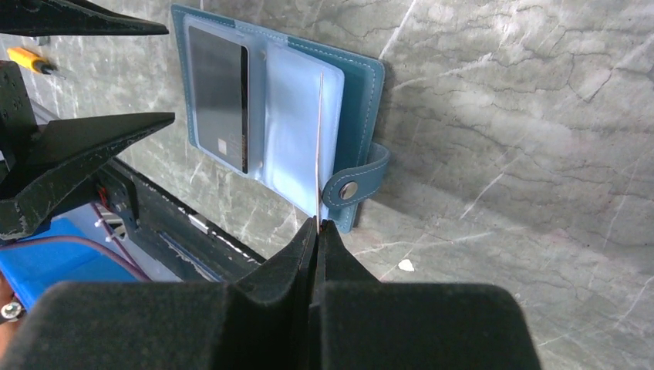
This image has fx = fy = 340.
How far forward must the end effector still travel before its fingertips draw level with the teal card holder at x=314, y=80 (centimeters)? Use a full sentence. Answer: Projected onto the approach axis, the distance from the fingertips to the teal card holder comes to 6.6 centimeters.
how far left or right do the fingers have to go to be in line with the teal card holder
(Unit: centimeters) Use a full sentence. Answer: Measured left/right from the fingertips, the teal card holder sits 0.4 centimeters to the left.
